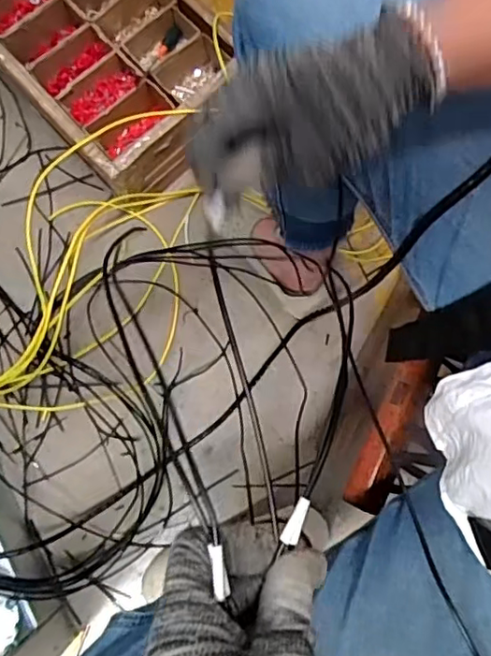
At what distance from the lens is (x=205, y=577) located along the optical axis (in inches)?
10.27

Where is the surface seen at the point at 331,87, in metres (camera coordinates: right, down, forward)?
(0.040, -0.111, 0.261)

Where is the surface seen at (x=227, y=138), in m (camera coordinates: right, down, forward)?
(-0.009, -0.095, 0.287)

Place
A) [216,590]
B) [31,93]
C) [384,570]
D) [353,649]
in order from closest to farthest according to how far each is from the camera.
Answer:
1. [216,590]
2. [353,649]
3. [384,570]
4. [31,93]

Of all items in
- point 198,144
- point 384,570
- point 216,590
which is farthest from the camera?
point 384,570

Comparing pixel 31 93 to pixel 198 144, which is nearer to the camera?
pixel 198 144

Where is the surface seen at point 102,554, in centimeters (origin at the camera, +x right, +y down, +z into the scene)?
(-17.0, 26.6, 75.3)

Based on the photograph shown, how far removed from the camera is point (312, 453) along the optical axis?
77.7 cm

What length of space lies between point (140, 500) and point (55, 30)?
630 mm

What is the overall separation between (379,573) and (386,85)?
11.65 inches

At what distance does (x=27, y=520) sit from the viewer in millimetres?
785

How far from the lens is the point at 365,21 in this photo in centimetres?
36.1

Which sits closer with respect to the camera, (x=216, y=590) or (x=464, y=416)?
(x=216, y=590)

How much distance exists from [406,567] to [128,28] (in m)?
0.737

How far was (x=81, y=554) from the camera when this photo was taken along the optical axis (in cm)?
78.7

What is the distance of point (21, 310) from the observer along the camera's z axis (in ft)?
2.653

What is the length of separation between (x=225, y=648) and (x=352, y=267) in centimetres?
59.5

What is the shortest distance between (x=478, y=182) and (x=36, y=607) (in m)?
0.652

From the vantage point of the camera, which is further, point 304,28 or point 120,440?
point 120,440

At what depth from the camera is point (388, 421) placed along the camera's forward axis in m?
0.505

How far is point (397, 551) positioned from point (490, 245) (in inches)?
8.38

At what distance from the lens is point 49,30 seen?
770 millimetres

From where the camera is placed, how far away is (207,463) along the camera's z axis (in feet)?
2.554
